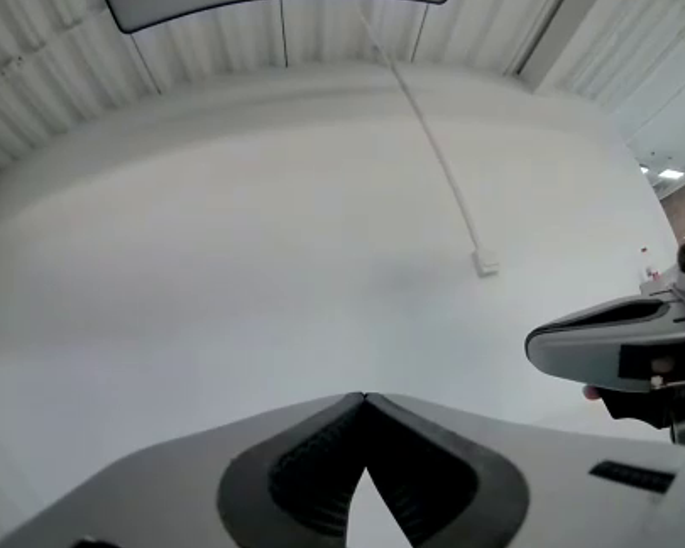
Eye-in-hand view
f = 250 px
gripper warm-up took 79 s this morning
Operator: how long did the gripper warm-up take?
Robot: 79 s
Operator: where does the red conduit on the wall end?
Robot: it's white, not red; ends at a small white box
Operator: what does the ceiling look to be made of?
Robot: corrugated metal, by the look of it
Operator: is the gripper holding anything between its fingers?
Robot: no, nothing in it
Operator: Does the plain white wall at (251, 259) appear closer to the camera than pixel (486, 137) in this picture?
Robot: yes
